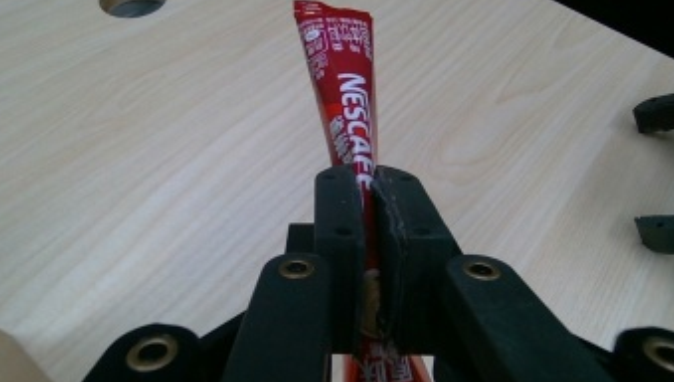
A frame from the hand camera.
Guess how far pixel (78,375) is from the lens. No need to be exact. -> 18 cm
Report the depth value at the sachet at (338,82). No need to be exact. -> 12 cm
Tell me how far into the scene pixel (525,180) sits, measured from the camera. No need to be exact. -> 26 cm
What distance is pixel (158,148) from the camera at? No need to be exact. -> 25 cm
